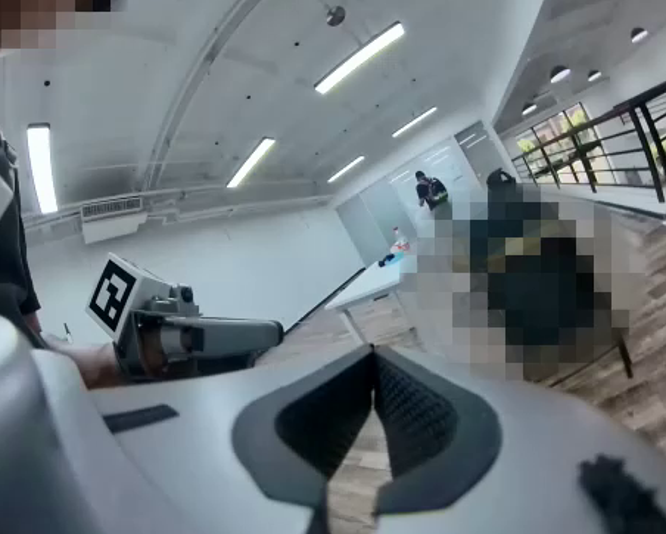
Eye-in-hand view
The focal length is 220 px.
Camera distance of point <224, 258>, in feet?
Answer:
14.5 feet.
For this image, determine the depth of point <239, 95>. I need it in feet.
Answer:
8.6 feet.
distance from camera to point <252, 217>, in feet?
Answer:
16.7 feet.
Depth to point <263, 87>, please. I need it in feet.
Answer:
8.7 feet.
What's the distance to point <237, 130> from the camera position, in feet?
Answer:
11.0 feet.
